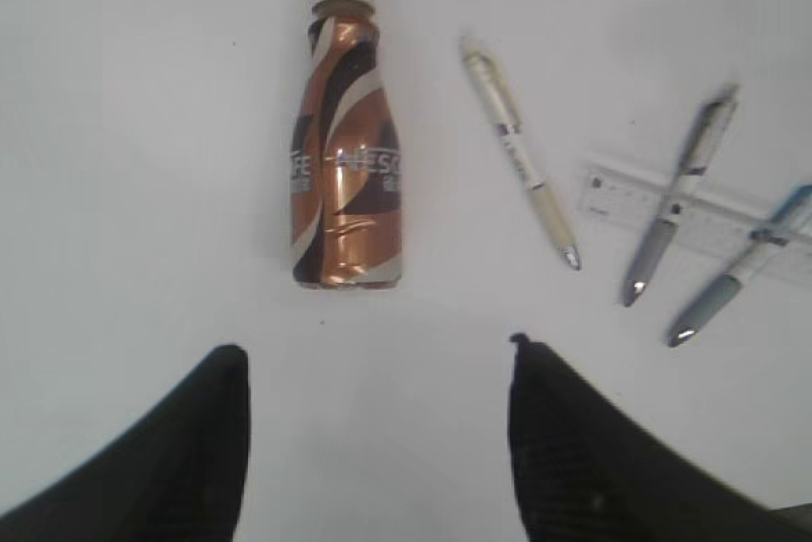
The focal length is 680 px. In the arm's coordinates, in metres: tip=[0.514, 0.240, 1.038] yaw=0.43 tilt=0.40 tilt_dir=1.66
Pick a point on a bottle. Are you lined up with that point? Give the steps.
Bottle: pixel (345, 144)
Where the gripper would land: (315, 283)
Gap right in the image: about 0.013 m
Gap up in the image: about 0.068 m
Image right, in the arm's axes = (cos(yaw), sin(yaw)) = (cos(0.43), sin(0.43)) = (0.909, 0.417)
Image up, in the arm's axes = (-sin(yaw), cos(yaw)) = (-0.417, 0.909)
Move = gap right * image right + gap up * image up = 0.013 * (0.909, 0.417) + 0.068 * (-0.417, 0.909) = (-0.017, 0.067) m
Goal = tip + move = (0.514, 0.240) + (-0.017, 0.067) = (0.497, 0.307) m
Length of the move = sqrt((-0.017)^2 + 0.067^2) = 0.069 m
Lined up (within 0.02 m)? 0.069 >= 0.02, so no
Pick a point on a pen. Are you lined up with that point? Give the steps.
Pen: pixel (487, 76)
Where the gripper would land: (315, 283)
Gap right in the image: about 0.098 m
Gap up in the image: about 0.112 m
Image right, in the arm's axes = (cos(yaw), sin(yaw)) = (cos(0.43), sin(0.43)) = (0.909, 0.417)
Image up, in the arm's axes = (-sin(yaw), cos(yaw)) = (-0.417, 0.909)
Move = gap right * image right + gap up * image up = 0.098 * (0.909, 0.417) + 0.112 * (-0.417, 0.909) = (0.042, 0.143) m
Goal = tip + move = (0.514, 0.240) + (0.042, 0.143) = (0.556, 0.383) m
Length of the move = sqrt(0.042^2 + 0.143^2) = 0.149 m
Lined up (within 0.02 m)? 0.149 >= 0.02, so no
